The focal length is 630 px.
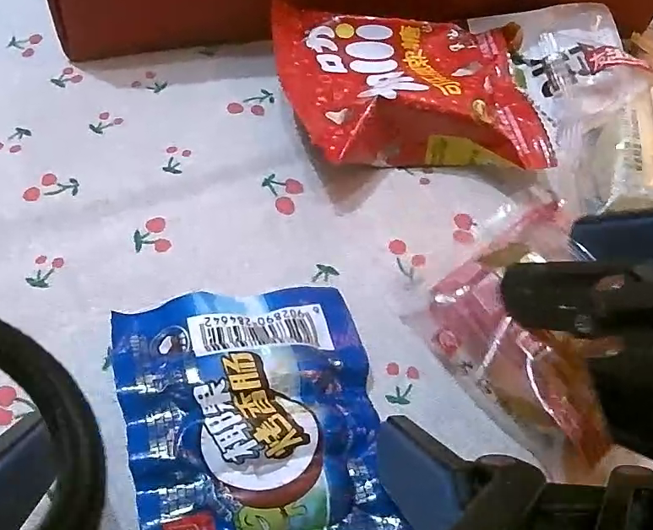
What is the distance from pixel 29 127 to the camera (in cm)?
20.5

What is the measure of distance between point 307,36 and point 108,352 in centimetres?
13.4

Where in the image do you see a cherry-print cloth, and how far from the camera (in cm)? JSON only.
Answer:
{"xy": [72, 121], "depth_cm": 20.9}

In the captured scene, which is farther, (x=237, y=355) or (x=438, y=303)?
(x=438, y=303)

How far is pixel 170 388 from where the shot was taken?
0.154m

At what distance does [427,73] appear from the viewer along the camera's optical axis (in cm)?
21.9

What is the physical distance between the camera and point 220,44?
0.237m

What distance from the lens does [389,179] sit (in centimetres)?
21.6

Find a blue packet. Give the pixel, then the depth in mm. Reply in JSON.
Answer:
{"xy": [266, 441], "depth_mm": 151}

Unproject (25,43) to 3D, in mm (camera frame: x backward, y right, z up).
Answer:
(-226, -120, 93)

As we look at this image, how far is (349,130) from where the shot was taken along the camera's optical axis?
7.65 inches

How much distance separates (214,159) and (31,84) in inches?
3.18

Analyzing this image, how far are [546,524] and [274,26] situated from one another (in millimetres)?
186

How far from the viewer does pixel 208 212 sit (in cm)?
19.7

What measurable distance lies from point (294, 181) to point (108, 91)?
79 mm

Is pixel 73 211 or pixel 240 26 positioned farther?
pixel 240 26

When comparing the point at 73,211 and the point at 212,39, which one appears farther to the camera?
the point at 212,39

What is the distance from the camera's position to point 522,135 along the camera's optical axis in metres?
0.211

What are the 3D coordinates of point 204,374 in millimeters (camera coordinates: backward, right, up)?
(-157, -31, -28)
